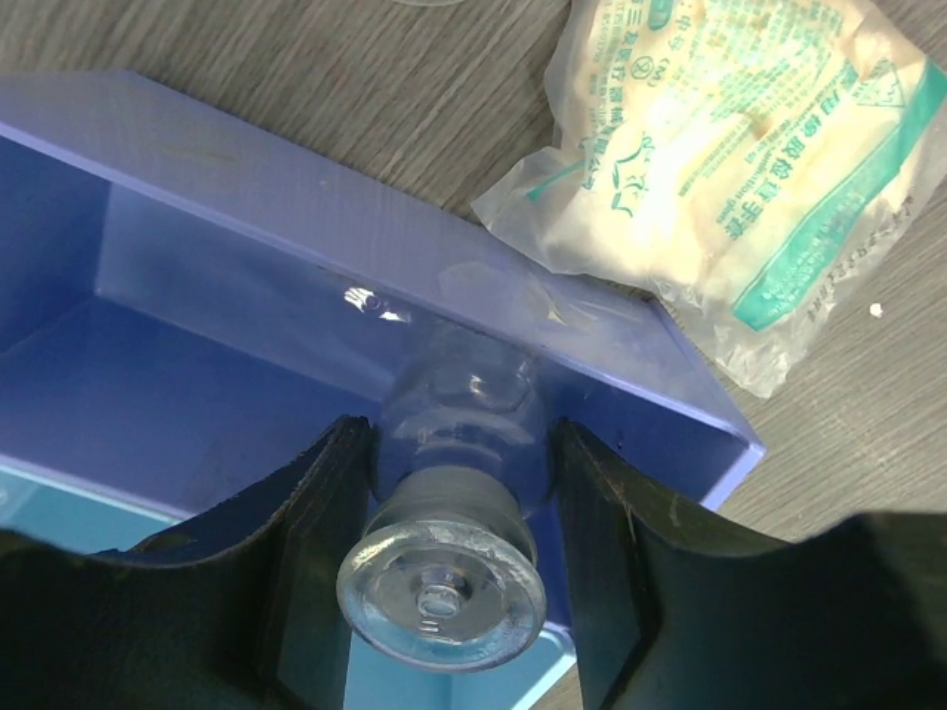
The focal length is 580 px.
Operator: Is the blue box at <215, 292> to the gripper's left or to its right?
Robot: Left
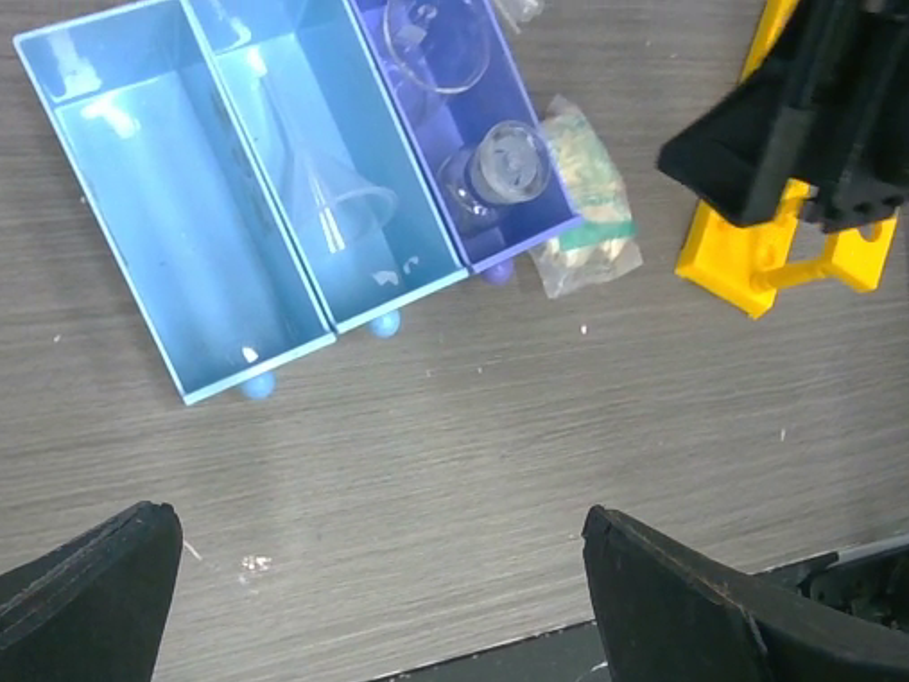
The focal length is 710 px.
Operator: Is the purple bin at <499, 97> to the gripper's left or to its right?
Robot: Right
